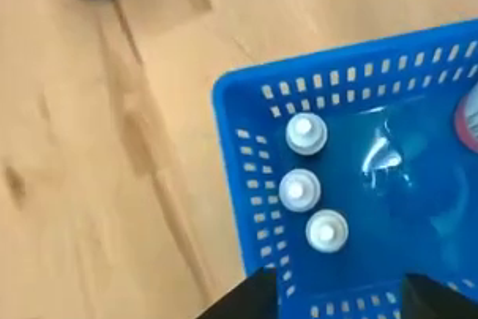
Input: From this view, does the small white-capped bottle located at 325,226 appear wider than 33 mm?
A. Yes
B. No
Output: B. No
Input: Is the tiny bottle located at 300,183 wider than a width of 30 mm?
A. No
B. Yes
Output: A. No
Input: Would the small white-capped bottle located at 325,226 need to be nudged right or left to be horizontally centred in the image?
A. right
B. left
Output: B. left
